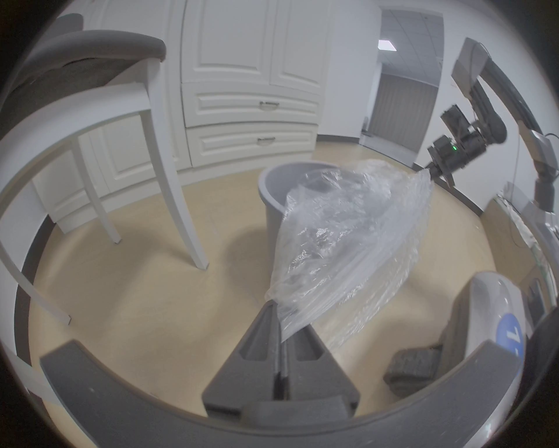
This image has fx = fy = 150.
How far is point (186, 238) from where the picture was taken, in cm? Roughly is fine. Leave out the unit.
27

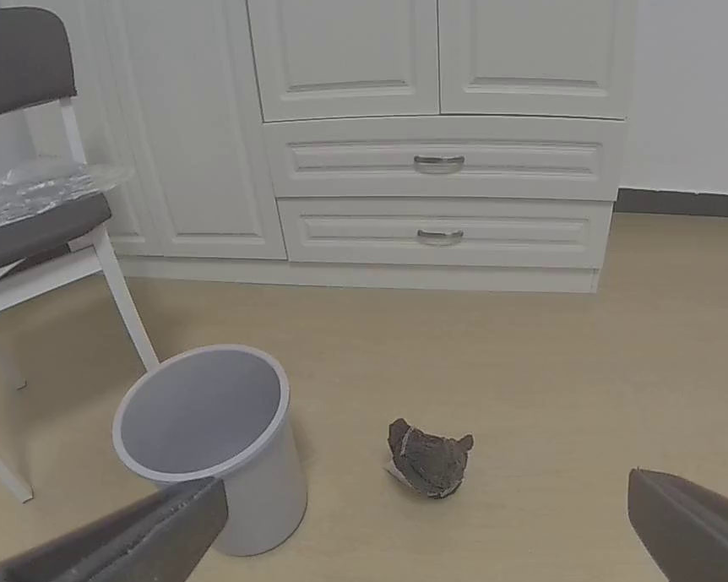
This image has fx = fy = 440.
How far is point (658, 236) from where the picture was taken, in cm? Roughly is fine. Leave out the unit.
123

